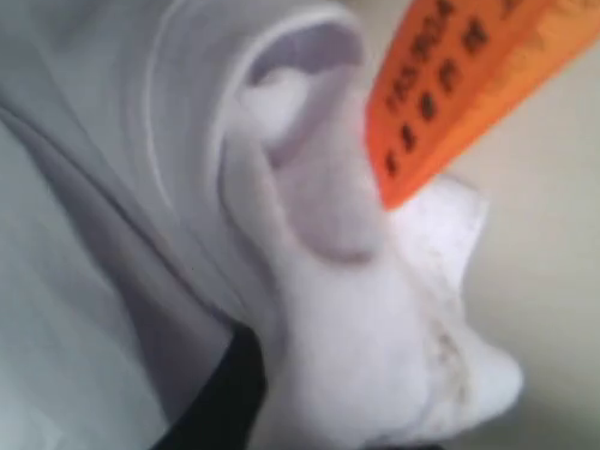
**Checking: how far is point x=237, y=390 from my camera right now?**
9.1 cm.

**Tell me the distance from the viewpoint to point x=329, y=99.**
9.7 cm.

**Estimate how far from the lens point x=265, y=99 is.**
9.6 cm.

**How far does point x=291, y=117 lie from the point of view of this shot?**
9.8 cm.

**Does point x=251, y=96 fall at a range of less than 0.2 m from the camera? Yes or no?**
Yes.

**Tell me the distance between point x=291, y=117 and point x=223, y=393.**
4.5 cm.

